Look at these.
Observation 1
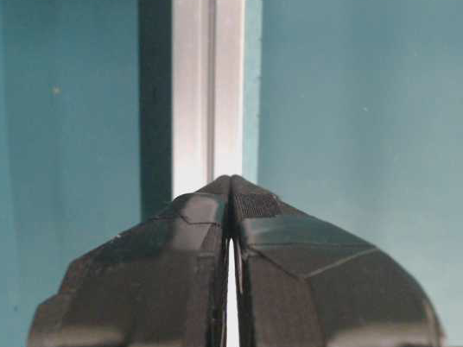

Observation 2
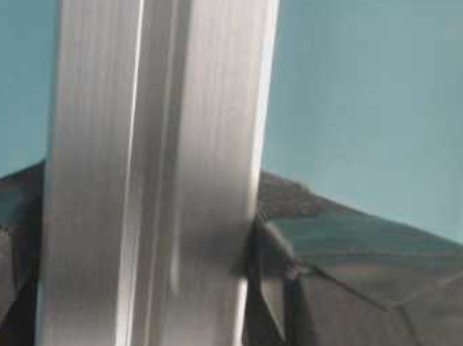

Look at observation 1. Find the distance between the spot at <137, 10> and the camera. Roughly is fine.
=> 27 cm
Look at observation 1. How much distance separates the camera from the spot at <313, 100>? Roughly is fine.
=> 27 cm
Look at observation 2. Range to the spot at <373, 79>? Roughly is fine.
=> 41 cm
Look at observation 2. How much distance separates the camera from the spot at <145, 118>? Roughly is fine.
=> 12 cm
